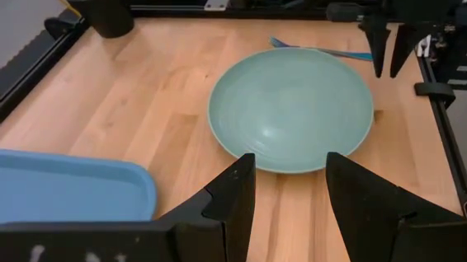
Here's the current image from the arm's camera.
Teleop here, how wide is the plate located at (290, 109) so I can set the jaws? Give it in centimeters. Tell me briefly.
For the plate located at (290, 109), the width is 24.2 cm.
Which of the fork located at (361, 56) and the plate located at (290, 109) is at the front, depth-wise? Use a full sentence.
Comparing the fork located at (361, 56) with the plate located at (290, 109), the nearer to the camera is the plate.
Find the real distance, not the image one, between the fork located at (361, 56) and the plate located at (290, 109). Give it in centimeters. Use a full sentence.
In the real scene, the fork located at (361, 56) and the plate located at (290, 109) are separated by 18.6 cm, point to point.
